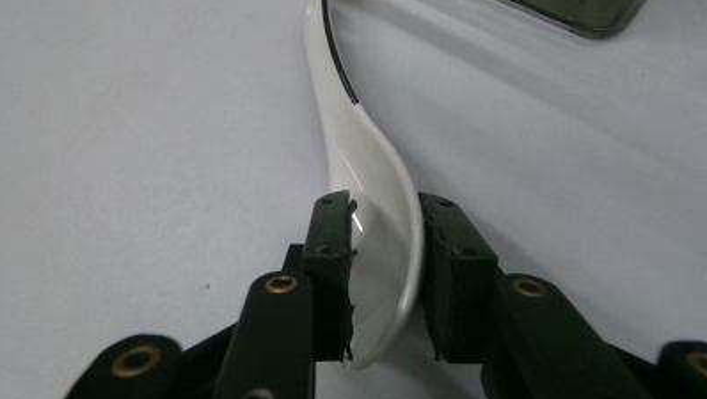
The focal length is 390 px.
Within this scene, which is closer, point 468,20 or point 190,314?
point 190,314

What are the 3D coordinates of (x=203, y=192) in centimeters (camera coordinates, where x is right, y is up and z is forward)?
(-4.9, 0.2, 12.6)

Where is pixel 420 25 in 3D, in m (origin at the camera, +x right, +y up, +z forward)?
(0.024, 0.064, 0.142)

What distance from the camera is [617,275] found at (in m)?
0.102

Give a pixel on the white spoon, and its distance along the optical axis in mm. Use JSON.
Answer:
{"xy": [359, 160], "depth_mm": 98}

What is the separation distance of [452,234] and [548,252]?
4.6cm

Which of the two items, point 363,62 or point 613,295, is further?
point 363,62

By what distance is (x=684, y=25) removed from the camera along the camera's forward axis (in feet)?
0.430

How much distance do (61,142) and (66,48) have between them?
0.049 metres

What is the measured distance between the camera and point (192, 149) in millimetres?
132

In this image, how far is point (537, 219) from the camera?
0.110m

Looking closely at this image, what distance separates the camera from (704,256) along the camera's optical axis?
10.2 cm

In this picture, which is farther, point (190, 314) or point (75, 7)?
point (75, 7)

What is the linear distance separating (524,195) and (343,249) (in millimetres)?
67

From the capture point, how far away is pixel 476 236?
0.076 meters

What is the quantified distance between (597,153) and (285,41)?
0.113m

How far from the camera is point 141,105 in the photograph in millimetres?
143

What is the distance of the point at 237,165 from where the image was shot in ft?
0.418
